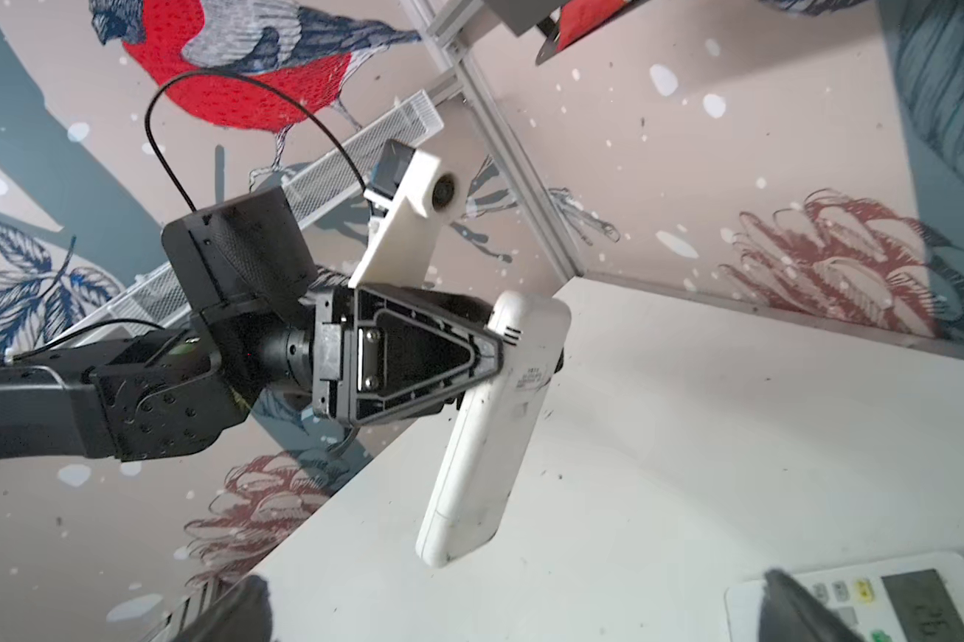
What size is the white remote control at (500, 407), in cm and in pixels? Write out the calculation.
Physical size ~ 13.0 cm
Edge pixels: (448, 562), (539, 296)
Size in the image = sqrt((539 - 448)**2 + (562 - 296)**2) = 281 px
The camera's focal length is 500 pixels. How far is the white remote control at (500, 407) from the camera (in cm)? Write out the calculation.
Distance from the camera = focal length * physical size / size in the image = 500 * 13.0 / 281 = 23.1 cm
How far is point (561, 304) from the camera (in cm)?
25.1
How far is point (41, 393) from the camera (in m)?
0.280
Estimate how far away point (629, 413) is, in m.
0.521
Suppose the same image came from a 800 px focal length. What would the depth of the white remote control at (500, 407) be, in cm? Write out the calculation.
Distance from the camera = focal length * physical size / size in the image = 800 * 13.0 / 281 = 37.0 cm
